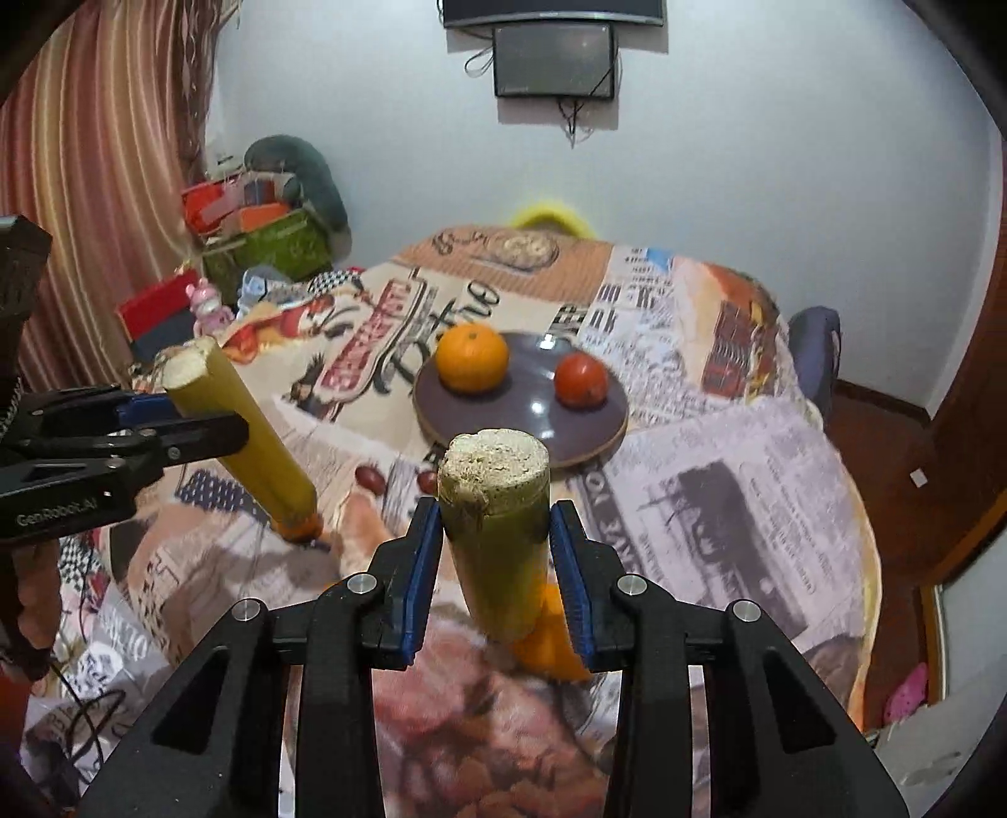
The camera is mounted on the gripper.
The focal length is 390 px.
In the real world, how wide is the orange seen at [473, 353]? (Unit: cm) 6.6
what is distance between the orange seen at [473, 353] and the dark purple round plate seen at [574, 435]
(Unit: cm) 11.1
